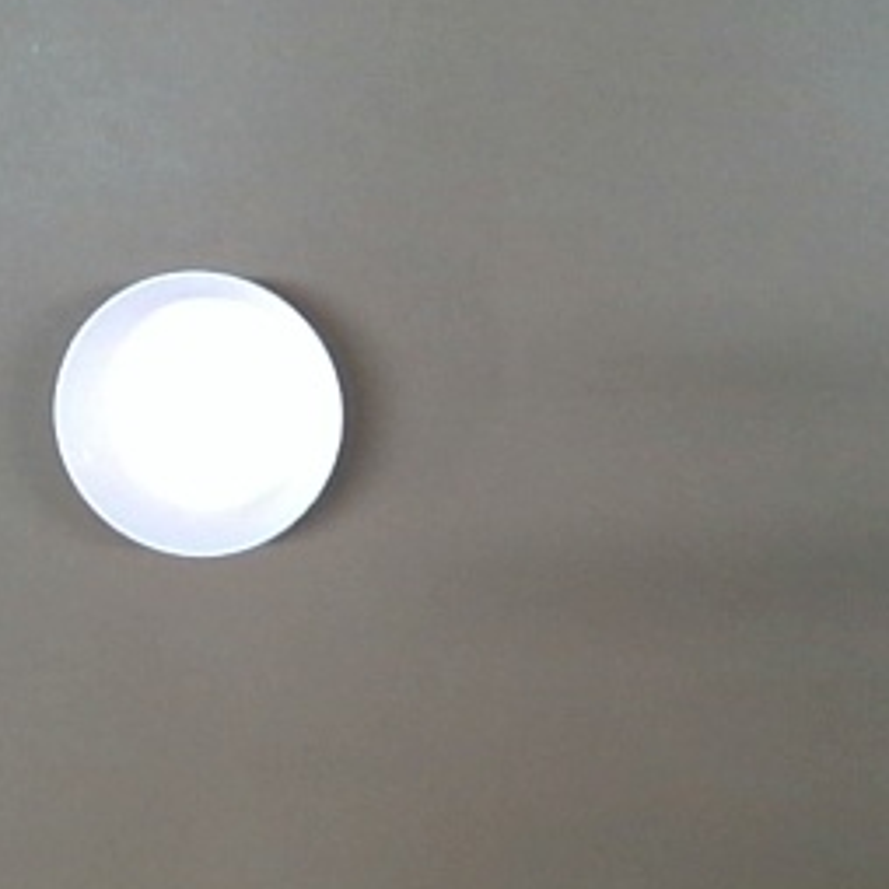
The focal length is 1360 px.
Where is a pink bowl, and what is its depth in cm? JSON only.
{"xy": [197, 414], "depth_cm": 60.0}
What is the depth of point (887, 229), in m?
0.588
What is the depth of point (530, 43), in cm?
57.4
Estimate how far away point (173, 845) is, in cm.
64.0
